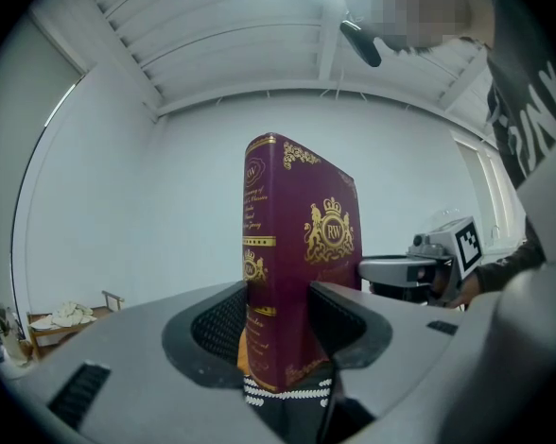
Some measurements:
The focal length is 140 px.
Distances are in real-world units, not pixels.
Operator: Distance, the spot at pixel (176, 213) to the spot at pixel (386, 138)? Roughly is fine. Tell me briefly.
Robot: Estimated: 81 in.
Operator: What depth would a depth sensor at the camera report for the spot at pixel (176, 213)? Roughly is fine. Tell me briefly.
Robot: About 42 in from the camera.
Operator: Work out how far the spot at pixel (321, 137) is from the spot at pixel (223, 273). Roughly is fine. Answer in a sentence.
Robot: I get 54 in.
